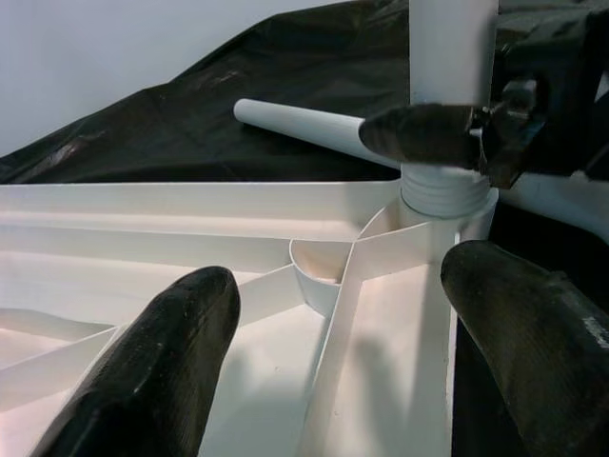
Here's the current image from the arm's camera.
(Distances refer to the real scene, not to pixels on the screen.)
I want to know how far point (122, 56) is from point (131, 122).
about 11.7 cm
For this image, determine the depth of point (164, 17).
about 50.5 cm
How far does the camera sit from point (61, 261)?
about 28.9 cm
How far into the scene is point (131, 122), counting from the camera?
about 44.6 cm
Need the farther of point (471, 75) and point (122, 56) from the camera.
point (122, 56)
camera to point (397, 337) distance pls
about 19.9 cm
What is the depth value of point (353, 319)?
about 21.1 cm
Between point (164, 17) and point (61, 261), what's the distance?
about 37.3 cm
